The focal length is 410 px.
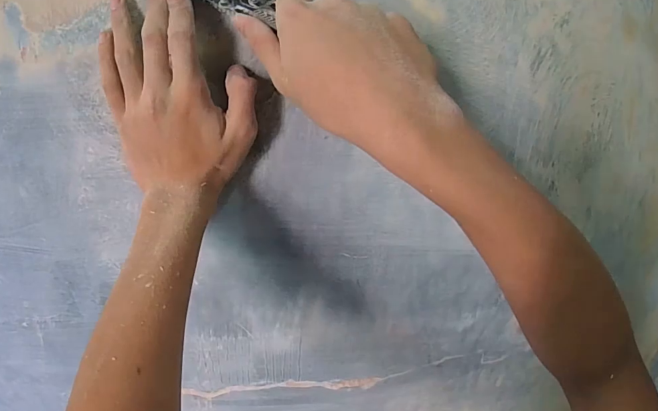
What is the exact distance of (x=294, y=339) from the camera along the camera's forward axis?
41.3cm

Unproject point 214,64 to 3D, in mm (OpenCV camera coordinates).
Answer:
(-81, -109, 291)

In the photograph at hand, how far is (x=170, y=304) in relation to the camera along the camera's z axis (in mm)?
223

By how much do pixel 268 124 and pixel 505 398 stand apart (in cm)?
55.7

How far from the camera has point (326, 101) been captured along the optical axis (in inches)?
8.42

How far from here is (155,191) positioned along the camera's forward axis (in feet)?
0.91

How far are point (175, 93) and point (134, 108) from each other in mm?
34

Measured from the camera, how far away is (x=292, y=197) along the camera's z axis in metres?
0.35

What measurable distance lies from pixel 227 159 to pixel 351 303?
0.667ft

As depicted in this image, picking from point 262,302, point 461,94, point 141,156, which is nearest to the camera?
point 141,156

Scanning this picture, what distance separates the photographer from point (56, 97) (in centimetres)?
26.5

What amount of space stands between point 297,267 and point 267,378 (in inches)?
5.80

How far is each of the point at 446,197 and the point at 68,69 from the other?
27.8 centimetres

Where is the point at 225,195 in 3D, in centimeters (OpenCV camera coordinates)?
(-8.5, -0.9, 33.6)

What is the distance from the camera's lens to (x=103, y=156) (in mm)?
295

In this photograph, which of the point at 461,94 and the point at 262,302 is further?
the point at 262,302

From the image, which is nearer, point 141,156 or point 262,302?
point 141,156

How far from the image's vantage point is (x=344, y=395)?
471mm

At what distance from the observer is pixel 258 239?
1.177 ft

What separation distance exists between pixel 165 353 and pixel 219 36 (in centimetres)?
22.7

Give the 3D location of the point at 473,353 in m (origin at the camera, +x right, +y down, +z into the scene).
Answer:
(0.199, 0.183, 0.496)

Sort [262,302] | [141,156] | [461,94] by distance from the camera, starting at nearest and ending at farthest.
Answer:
[141,156] < [461,94] < [262,302]
